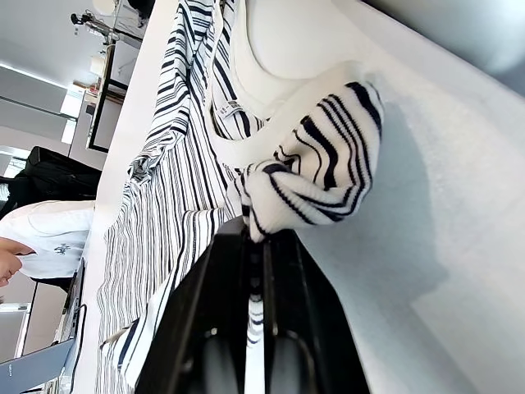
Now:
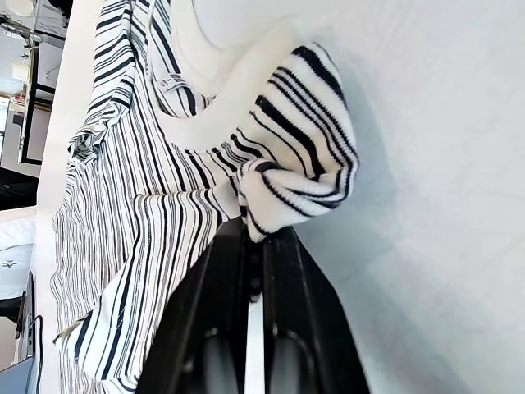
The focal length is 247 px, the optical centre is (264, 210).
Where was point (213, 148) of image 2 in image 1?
hidden
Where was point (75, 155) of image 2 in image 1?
[132, 177]
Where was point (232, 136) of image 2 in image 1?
moved
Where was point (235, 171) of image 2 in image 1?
hidden
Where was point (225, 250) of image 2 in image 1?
on the gripper
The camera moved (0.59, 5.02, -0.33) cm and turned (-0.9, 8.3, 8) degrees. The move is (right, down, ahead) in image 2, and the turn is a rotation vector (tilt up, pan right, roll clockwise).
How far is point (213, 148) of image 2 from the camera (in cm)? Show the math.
Same point in image 1: hidden, so can't triangulate
Estimated depth ≈ 12.6 cm
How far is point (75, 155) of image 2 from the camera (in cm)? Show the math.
Same point in image 1: (132, 177)
Lens distortion: small
With the camera's turn undone = (132, 177) rotated by (0.9, -8.3, -8) degrees = (77, 193)
Shift in y = 193 - 155 = 38 px
Pixels from centre = 193 - 210 = -17 px
Depth = (focal length · move down - pixels from centre · move ahead) / shift = (247 · 5.02 - (-17) · (-0.33)) / 38 = (1239.94 - 5.61) / 38 = 1234.33 / 38 = 32.5 cm
